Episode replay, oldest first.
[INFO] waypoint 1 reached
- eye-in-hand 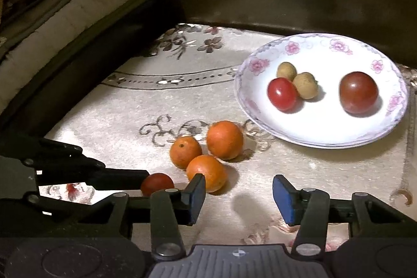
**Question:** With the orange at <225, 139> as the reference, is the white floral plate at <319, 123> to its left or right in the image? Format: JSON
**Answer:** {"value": "right"}

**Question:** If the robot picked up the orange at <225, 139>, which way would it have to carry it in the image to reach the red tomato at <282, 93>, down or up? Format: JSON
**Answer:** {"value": "up"}

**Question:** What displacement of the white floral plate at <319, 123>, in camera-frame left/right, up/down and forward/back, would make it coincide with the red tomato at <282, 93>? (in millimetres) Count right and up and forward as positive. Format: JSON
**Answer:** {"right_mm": -36, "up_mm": 29, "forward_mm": 6}

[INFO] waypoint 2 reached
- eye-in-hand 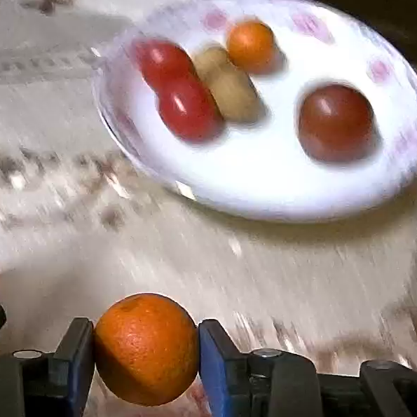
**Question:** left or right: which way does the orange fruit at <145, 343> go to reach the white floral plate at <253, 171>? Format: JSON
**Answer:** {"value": "right"}

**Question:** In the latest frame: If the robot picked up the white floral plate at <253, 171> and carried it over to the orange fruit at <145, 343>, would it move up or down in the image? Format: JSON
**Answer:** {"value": "down"}

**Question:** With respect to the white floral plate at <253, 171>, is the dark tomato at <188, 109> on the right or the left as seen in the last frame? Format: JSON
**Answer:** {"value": "left"}

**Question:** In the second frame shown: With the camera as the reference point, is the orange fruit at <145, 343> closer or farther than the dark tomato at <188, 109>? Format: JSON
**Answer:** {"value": "closer"}

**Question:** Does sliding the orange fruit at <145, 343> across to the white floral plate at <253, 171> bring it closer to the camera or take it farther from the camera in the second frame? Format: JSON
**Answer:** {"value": "farther"}

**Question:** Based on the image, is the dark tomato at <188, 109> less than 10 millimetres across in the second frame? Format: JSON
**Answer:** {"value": false}

